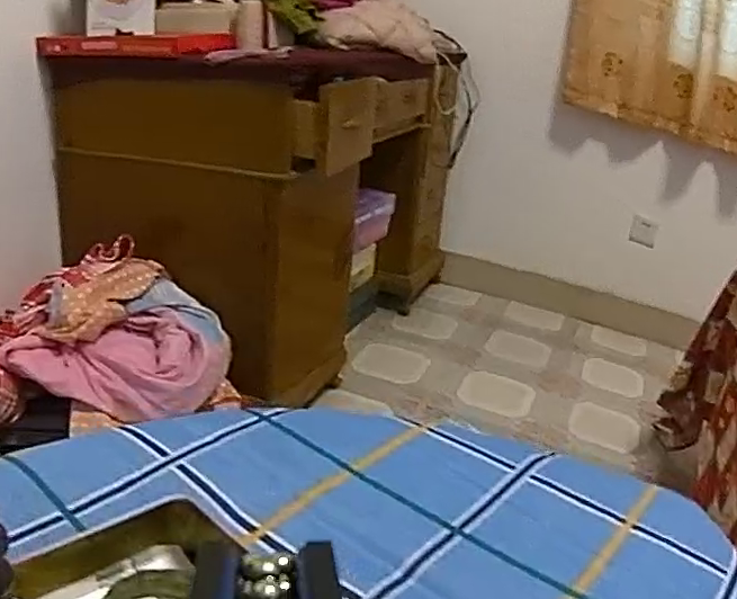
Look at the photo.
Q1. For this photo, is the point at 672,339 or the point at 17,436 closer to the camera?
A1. the point at 17,436

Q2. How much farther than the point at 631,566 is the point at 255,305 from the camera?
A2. 0.97m

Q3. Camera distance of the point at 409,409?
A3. 1.66m

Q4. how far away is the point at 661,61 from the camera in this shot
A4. 1.86m

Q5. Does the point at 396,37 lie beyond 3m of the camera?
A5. no

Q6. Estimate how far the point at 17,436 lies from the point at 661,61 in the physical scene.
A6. 1.95m

